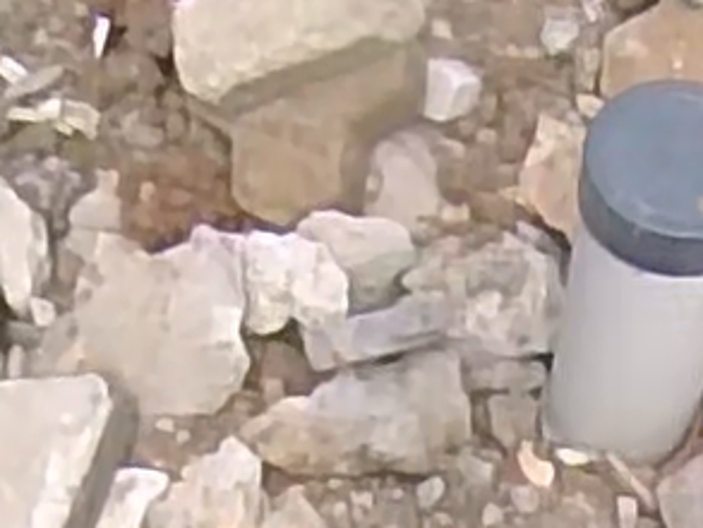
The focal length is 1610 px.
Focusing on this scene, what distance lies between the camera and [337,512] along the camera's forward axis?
3.826ft

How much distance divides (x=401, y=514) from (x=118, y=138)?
44.9cm

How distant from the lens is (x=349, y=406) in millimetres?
1178

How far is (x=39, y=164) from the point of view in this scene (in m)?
1.377

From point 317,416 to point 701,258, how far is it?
0.349 metres

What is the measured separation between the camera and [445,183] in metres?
1.360

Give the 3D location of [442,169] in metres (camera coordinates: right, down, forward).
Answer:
(0.078, -0.081, 1.366)

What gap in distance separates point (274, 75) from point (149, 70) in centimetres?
17.9

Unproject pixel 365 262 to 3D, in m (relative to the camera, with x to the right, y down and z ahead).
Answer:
(0.012, -0.001, 1.279)

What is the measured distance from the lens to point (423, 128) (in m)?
1.376

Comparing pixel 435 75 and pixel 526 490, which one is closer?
pixel 526 490

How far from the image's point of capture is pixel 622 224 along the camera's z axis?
0.942 meters

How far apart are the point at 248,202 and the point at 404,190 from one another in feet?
0.431

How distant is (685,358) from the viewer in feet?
3.678

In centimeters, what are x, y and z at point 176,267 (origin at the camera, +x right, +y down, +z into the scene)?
(-13.4, 0.3, 124.2)

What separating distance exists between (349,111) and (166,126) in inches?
7.19

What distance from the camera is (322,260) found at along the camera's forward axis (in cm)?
125.5

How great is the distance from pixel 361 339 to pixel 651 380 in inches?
8.37

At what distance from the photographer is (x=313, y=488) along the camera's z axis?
3.885ft
